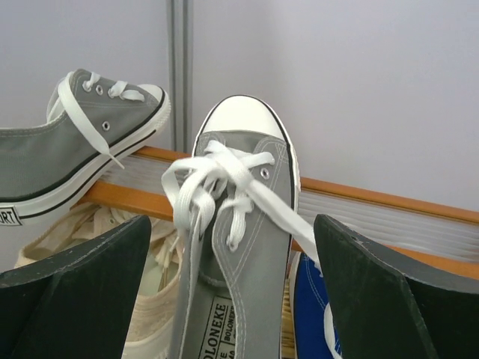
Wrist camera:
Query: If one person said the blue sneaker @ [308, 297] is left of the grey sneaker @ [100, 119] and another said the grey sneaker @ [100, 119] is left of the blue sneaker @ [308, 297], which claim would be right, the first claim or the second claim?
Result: the second claim
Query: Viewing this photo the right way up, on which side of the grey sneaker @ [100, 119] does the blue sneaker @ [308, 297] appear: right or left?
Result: right
